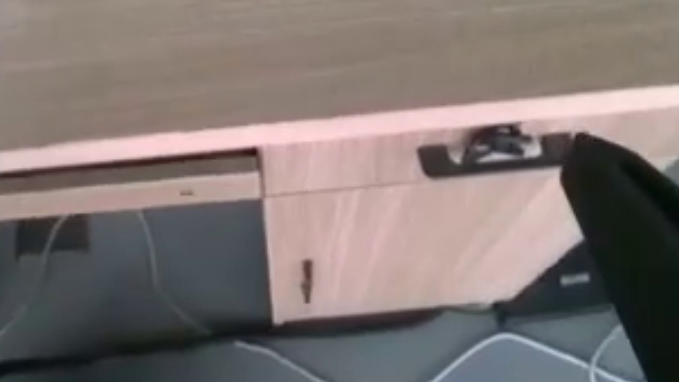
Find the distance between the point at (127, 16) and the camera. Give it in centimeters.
43.8
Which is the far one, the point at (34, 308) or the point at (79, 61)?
point at (34, 308)
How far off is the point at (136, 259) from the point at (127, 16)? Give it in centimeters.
69.2
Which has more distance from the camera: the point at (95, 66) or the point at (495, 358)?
point at (495, 358)
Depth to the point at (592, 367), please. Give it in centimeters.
111.3
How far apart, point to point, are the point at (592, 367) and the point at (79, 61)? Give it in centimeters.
91.9
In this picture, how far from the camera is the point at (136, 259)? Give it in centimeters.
107.3
